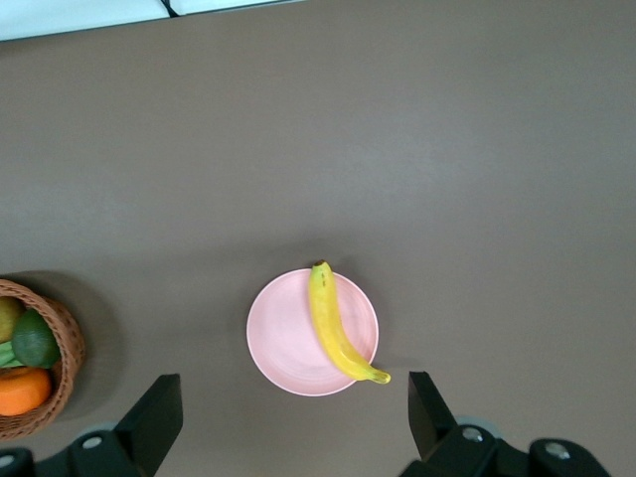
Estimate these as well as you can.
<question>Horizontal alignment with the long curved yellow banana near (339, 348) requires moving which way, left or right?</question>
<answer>right</answer>
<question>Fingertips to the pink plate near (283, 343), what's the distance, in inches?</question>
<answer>That's about 17.3 inches.</answer>
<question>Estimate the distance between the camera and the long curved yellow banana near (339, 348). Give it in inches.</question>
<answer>Somewhere near 21.6 inches.</answer>
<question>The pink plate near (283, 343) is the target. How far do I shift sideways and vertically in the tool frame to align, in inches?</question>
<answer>The alignment correction needed for the pink plate near (283, 343) in the gripper's frame is 1.6 inches to the left and 5.8 inches down.</answer>
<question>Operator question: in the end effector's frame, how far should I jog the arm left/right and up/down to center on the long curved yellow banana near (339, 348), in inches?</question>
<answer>The gripper should go 1.6 inches to the right and 5.5 inches down.</answer>
